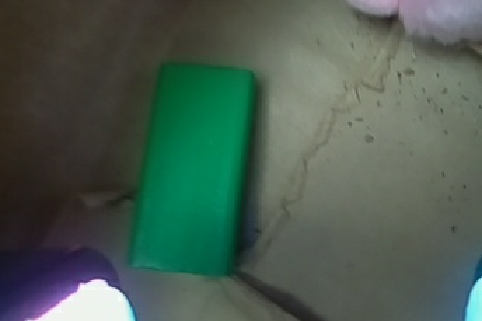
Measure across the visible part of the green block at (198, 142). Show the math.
Actual size ~ 6.3 cm
Opposite edges: (181, 272), (209, 66)
Size in the image = sqrt((209 - 181)**2 + (272 - 66)**2) = 208 px
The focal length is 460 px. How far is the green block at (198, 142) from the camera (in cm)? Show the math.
Distance = focal length * actual size / size in the image = 460 * 6.3 / 208 = 13.9 cm
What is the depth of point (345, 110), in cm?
15.7
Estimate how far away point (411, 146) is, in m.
0.15
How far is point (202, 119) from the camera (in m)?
0.14
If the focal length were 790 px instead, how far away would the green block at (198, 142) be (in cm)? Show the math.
Distance = focal length * actual size / size in the image = 790 * 6.3 / 208 = 23.9 cm
